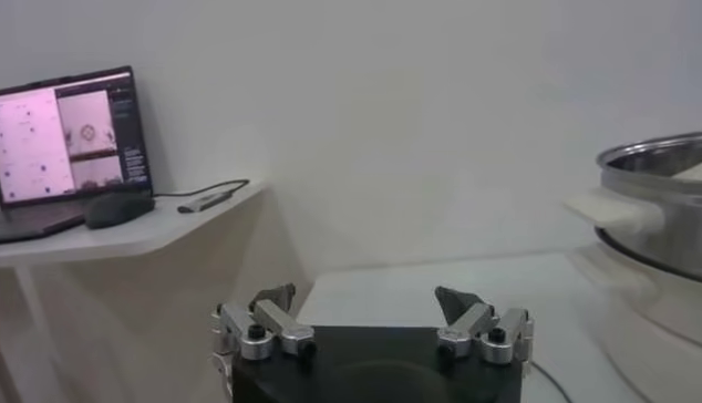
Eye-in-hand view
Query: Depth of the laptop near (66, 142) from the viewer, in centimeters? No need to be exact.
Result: 75cm
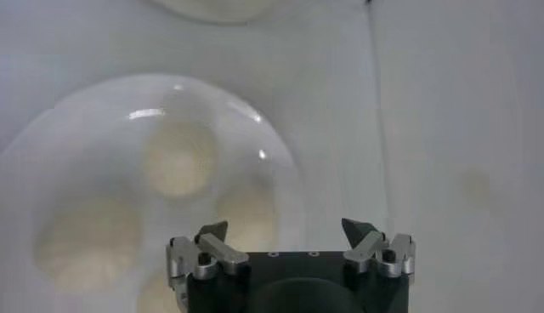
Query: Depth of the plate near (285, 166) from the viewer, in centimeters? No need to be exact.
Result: 36cm
